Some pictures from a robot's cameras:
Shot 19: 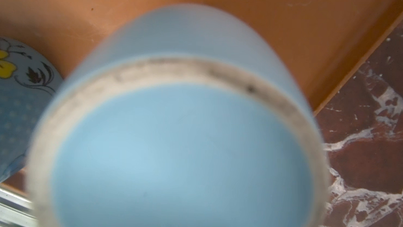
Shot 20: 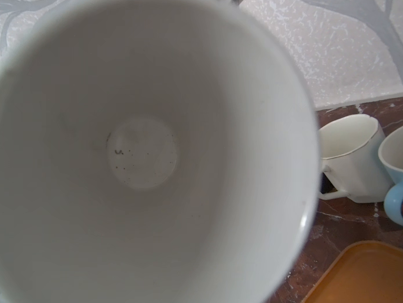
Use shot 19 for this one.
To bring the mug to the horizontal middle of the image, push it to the right.
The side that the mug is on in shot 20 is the right.
